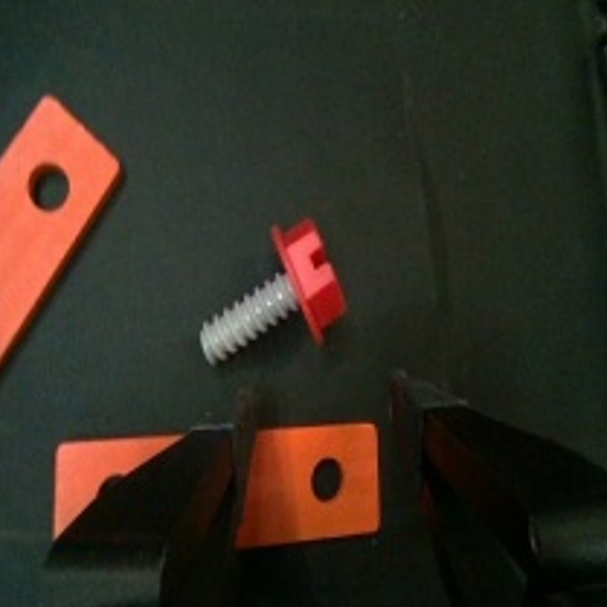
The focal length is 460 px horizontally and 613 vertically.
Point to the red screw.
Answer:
(286, 283)

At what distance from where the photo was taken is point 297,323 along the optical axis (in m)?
0.17

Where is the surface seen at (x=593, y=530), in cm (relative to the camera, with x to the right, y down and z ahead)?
(4.6, 2.7, 6.9)

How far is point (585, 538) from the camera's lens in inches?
2.72

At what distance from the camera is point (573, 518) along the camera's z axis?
0.230 ft

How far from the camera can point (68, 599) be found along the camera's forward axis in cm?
6.8

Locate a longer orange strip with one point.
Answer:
[7, 248]

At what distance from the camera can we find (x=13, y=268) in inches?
5.91

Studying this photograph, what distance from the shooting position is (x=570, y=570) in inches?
2.70

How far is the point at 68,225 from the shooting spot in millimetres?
155

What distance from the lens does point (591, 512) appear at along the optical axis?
0.07m
